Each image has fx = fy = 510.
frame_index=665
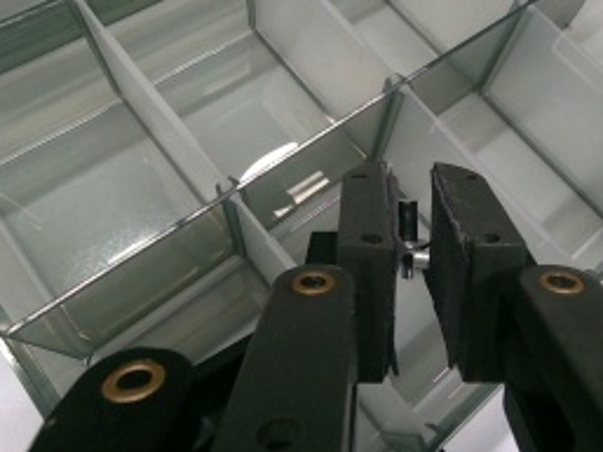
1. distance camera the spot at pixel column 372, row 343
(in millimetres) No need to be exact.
About 79 mm.
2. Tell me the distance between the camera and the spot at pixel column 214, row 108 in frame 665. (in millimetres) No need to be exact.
About 163 mm.
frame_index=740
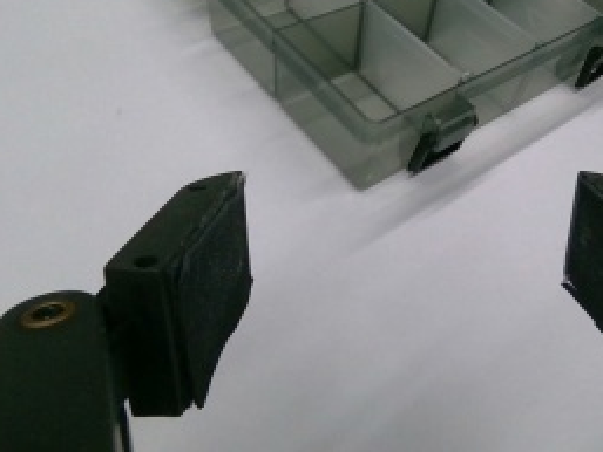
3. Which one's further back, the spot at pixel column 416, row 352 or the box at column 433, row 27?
The box at column 433, row 27.
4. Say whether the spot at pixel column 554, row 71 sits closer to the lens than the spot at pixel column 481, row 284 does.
No.
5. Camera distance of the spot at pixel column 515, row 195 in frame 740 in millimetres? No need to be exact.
About 212 mm.
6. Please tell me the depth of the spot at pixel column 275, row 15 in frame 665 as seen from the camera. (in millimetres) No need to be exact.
About 154 mm.
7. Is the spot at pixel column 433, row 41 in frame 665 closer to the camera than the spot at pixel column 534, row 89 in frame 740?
Yes.
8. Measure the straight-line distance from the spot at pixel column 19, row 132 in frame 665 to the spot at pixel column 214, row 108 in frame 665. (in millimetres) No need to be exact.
About 55 mm.
